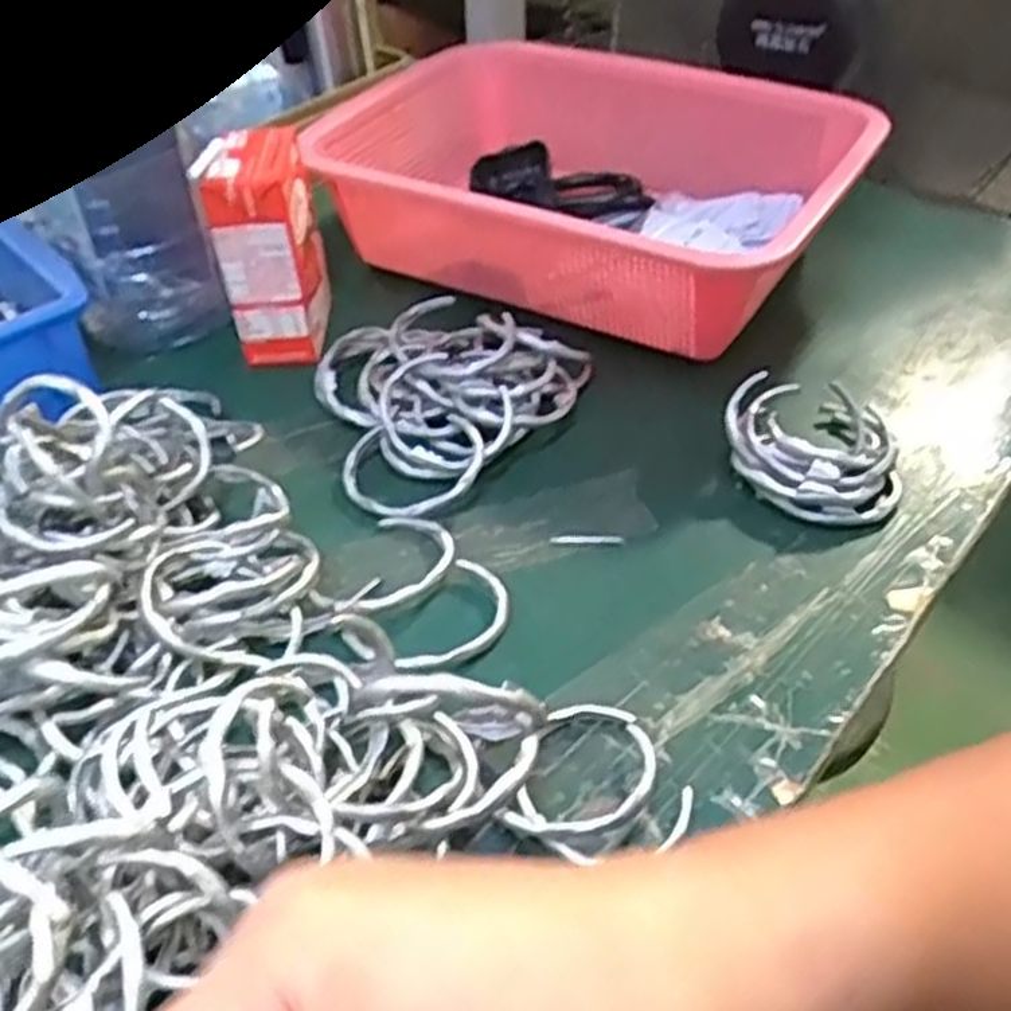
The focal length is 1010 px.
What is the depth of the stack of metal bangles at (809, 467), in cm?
47.1
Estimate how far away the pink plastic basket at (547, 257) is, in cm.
60.2
